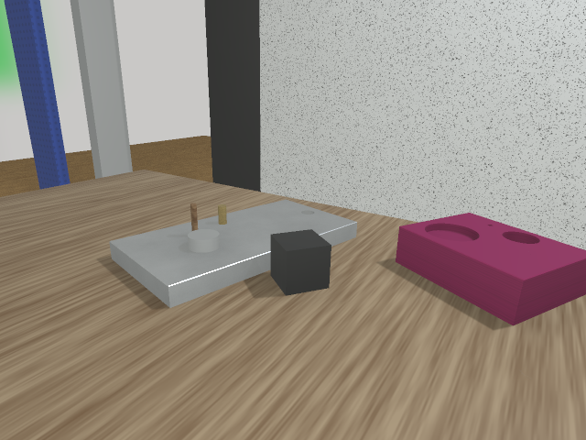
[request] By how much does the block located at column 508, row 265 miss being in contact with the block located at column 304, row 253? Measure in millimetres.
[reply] 74 millimeters.
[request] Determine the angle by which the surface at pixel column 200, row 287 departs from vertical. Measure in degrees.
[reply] 0°.
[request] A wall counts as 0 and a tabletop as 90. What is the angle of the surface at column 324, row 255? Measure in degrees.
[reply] 0°.
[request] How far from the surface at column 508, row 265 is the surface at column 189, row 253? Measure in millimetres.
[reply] 227 millimeters.
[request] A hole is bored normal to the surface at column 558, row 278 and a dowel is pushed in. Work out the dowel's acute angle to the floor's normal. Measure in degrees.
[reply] 90°.
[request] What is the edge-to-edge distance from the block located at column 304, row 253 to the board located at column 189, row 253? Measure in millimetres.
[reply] 7 millimeters.
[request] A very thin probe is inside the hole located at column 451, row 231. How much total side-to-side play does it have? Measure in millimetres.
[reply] 41 millimeters.
